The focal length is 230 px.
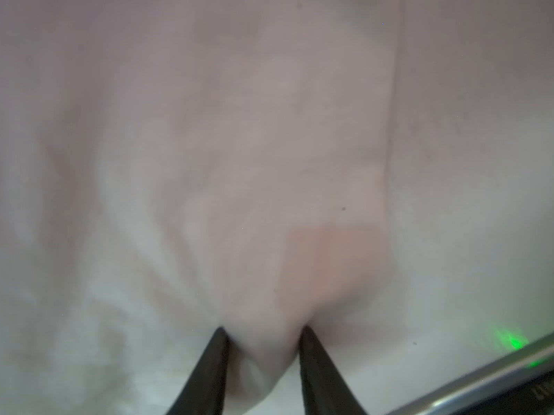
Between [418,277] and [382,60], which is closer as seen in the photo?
[382,60]

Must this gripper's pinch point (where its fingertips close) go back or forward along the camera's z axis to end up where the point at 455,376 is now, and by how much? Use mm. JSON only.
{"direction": "forward", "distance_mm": 19}

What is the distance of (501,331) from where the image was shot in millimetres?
102

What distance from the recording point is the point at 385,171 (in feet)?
0.27

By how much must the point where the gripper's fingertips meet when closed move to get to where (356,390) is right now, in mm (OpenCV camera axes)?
(43, 28, 14)

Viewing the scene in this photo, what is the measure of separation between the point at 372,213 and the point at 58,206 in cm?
11.2

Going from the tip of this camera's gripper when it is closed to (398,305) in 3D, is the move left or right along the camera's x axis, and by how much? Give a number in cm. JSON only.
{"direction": "right", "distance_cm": 5.6}

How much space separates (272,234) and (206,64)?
58 millimetres

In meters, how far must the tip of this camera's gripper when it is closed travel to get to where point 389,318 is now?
0.05

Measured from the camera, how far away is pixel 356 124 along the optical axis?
0.08m

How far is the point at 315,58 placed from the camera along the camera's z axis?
0.07m

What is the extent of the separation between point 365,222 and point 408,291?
0.111 feet

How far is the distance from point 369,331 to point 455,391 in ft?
0.18

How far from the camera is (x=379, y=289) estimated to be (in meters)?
0.10

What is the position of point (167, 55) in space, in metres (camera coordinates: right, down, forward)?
(-0.034, -0.044, 0.070)

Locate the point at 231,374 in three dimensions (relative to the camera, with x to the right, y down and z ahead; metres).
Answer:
(-0.018, 0.062, 0.092)

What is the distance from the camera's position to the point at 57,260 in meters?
0.08

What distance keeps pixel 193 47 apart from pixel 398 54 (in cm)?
6.3

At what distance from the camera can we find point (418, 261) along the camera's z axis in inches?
3.66

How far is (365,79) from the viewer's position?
0.247ft

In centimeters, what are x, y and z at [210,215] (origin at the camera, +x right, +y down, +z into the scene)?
(-2.5, 0.3, 8.4)

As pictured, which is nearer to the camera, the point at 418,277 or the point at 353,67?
the point at 353,67

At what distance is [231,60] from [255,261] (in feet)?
0.21

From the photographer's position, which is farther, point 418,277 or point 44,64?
point 418,277

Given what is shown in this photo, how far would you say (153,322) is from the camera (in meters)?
0.09
